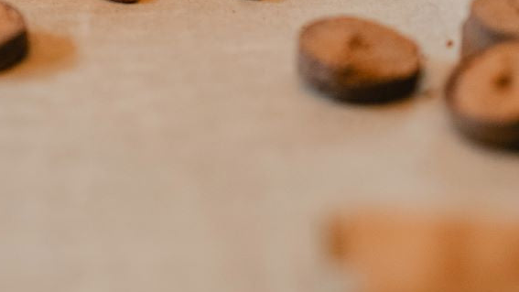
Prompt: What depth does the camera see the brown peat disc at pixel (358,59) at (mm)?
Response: About 459 mm

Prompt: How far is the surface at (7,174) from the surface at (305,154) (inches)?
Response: About 4 in

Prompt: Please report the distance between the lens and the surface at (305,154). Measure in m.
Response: About 0.44 m

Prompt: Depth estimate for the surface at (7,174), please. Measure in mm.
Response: About 433 mm

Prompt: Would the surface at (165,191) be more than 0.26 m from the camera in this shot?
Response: Yes

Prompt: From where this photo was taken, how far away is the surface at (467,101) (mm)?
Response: About 441 mm

